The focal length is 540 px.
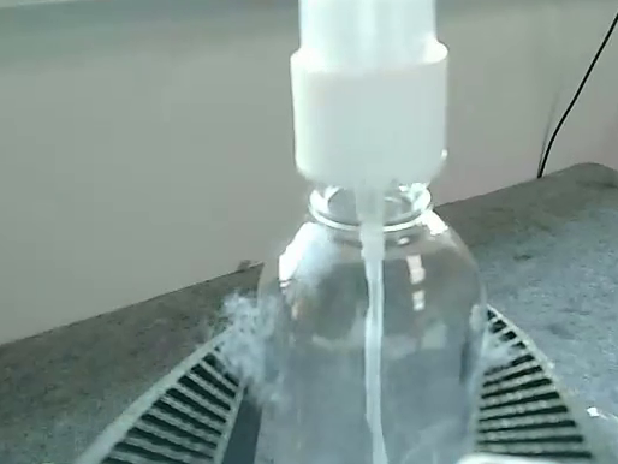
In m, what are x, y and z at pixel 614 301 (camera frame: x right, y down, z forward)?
(0.241, 0.055, 0.430)

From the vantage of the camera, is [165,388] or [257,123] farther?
[257,123]

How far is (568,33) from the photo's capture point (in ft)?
1.973

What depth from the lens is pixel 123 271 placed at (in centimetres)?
44.0

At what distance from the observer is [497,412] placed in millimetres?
91

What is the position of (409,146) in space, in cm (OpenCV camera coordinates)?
(1.7, -1.5, 9.3)

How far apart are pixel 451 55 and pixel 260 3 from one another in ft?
0.683

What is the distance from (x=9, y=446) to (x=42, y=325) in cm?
10.8

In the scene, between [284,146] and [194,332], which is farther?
[284,146]

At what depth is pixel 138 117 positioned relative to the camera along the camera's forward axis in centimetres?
40.6

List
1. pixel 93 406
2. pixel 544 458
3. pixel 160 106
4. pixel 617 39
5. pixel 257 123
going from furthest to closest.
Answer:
pixel 617 39, pixel 257 123, pixel 160 106, pixel 93 406, pixel 544 458

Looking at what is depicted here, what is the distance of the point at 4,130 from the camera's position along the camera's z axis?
0.365m

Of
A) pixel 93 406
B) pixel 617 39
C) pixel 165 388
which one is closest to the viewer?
pixel 165 388

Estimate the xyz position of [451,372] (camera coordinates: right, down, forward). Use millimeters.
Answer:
(27, 27, 104)

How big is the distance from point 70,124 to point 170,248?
0.410 ft

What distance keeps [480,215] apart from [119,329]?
1.253 ft

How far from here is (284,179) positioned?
48.8 cm

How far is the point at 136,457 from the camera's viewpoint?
3.33 inches

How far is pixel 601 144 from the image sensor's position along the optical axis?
70.4cm

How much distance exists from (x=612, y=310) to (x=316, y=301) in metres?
0.397

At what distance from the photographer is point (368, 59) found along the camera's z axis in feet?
0.285

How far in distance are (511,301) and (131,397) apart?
298 millimetres
